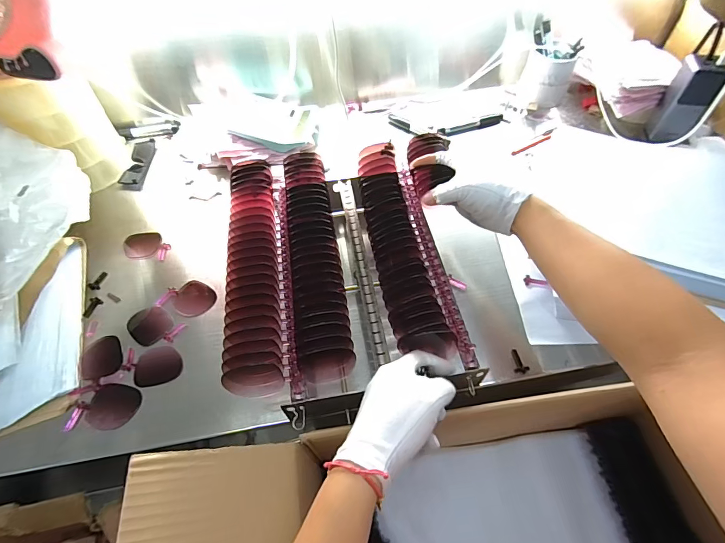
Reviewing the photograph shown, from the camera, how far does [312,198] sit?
45.4 cm

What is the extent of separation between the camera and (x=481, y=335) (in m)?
0.575

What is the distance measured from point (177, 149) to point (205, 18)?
0.316m

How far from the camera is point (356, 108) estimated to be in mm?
765

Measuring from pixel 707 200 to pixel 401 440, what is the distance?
1.882ft

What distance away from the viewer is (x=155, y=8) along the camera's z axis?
29.52 inches

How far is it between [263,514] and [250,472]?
0.034 m

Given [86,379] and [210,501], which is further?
[86,379]

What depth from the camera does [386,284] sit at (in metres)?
0.420

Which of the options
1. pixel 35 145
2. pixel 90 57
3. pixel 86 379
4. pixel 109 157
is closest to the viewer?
pixel 86 379

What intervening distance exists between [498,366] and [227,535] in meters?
0.407

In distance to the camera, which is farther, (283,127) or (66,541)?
(283,127)

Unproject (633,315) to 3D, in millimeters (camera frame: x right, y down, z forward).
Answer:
(208, 34, 293)

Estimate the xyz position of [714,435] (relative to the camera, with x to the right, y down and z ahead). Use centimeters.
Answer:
(20.7, 9.7, 22.4)

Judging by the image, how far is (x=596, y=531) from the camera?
443 mm

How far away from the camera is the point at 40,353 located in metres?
0.456

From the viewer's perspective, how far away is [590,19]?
72.0 centimetres

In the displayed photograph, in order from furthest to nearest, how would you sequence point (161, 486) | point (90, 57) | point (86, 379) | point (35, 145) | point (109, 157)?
point (90, 57) → point (109, 157) → point (35, 145) → point (86, 379) → point (161, 486)

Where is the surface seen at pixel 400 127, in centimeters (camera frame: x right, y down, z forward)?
(7.1, -27.2, 71.8)

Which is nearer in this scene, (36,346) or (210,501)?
(210,501)

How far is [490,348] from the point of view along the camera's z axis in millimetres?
566

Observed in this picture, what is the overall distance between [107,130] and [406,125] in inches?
20.40

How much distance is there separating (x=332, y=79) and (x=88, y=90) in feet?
1.390
